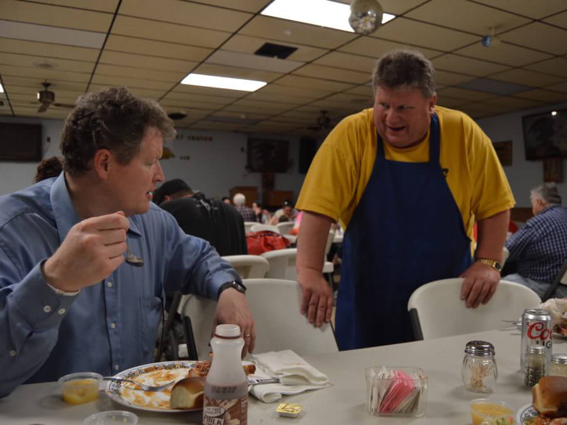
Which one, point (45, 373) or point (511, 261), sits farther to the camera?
point (511, 261)

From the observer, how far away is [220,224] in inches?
131

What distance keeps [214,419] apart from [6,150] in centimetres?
1161

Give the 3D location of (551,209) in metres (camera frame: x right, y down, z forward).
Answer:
(2.11, -0.02, 3.87)

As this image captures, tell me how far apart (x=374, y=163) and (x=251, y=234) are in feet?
8.95

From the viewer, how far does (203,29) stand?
5.11 m

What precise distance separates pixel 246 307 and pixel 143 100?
0.66 meters

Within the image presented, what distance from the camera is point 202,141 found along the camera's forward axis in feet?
40.8

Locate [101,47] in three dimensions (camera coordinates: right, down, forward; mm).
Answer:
(-2095, -1899, 5740)

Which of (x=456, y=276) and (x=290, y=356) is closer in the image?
(x=290, y=356)

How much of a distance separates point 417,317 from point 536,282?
2.64 m

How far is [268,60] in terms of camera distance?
6218 mm

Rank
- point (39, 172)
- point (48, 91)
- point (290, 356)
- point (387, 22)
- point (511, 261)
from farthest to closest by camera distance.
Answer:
point (48, 91), point (387, 22), point (511, 261), point (39, 172), point (290, 356)

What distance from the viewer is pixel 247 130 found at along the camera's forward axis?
12.3 m

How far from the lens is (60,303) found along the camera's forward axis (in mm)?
975

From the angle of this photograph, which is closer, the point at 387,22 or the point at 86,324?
the point at 86,324

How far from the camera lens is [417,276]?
192 centimetres

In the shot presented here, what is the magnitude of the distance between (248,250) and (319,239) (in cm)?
239

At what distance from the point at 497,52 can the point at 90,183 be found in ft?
18.3

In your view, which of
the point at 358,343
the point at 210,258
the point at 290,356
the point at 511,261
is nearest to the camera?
the point at 290,356

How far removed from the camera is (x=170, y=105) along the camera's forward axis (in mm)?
9166

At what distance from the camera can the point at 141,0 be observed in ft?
14.5

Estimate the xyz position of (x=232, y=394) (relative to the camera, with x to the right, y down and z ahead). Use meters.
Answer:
(-0.08, 0.30, 0.83)
